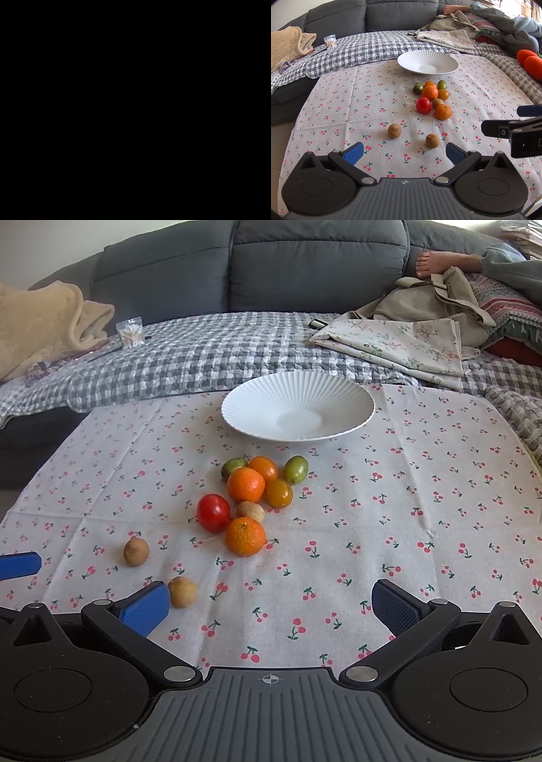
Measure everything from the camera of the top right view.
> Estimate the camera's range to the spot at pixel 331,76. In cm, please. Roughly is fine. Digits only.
44
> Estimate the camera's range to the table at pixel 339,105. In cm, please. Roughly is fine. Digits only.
32
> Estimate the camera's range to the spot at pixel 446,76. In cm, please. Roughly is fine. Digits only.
41
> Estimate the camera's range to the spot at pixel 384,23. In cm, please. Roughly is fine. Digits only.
78
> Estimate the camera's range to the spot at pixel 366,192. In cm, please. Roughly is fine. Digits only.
5
